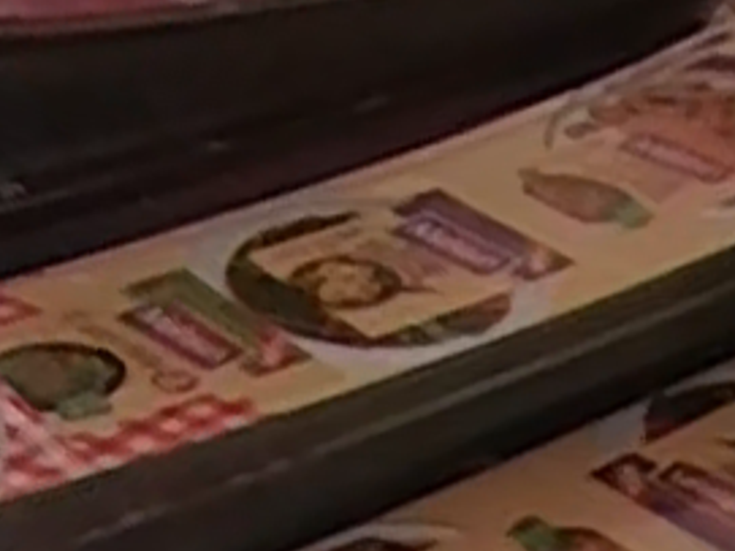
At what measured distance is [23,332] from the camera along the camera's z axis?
0.568m

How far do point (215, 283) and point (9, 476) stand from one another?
0.456 ft

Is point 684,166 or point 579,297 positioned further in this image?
point 684,166

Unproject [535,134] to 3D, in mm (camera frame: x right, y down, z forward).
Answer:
(66, -56, 721)

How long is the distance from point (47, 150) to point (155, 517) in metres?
0.245

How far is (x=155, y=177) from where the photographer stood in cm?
77.5

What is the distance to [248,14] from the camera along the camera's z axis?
73.4cm

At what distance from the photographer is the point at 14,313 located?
0.583 metres

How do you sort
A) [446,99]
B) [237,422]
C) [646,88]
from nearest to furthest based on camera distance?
[237,422], [646,88], [446,99]

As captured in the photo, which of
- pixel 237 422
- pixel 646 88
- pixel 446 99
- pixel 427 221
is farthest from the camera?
pixel 446 99

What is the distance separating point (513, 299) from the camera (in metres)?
0.605

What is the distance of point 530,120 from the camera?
2.408ft

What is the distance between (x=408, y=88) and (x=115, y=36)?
0.575 ft

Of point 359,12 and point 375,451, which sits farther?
point 359,12

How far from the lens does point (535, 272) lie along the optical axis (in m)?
0.618

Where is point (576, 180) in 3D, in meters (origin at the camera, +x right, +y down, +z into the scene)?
(0.078, -0.035, 0.682)

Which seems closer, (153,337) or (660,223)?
(153,337)

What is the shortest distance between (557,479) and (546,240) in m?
0.093

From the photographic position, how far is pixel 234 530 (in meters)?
0.561

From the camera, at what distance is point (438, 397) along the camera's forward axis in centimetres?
58.2

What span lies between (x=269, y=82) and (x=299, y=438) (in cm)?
26.7

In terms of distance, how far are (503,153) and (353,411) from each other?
0.598ft

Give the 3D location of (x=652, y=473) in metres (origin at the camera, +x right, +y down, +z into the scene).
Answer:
(0.094, 0.065, 0.599)
